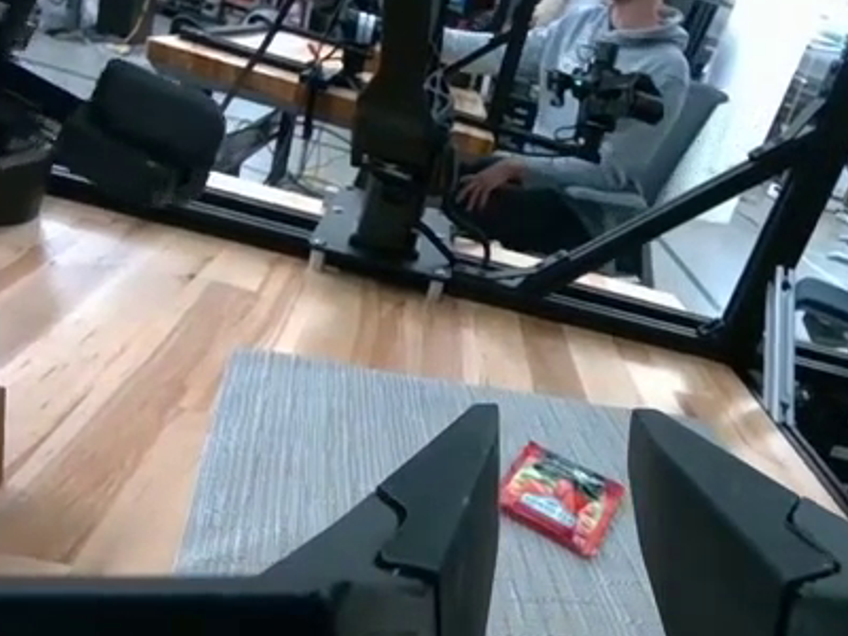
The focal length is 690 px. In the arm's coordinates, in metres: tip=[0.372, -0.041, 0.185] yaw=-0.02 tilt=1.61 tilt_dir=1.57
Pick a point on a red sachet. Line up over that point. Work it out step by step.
Red sachet: at (560, 497)
Where the gripper would land: below the image
Error right in the image ≈ 0.061 m
Error up in the image ≈ 0.251 m
Image right, in the arm's axes = (cos(yaw), sin(yaw)) = (cos(-0.02), sin(-0.02)) = (1.000, -0.020)
Image up, in the arm's axes = (-sin(yaw), cos(yaw)) = (0.020, 1.000)
Move = error right · image right + error up · image up = 0.061 · (1.000, -0.020) + 0.251 · (0.020, 1.000) = (0.066, 0.250) m
Goal = tip + move = (0.372, -0.041) + (0.066, 0.250) = (0.438, 0.209) m
Length of the move = √(0.066² + 0.250²) = 0.259 m
Lined up before moving (within 0.02 m)? 0.259 ≥ 0.02, so no
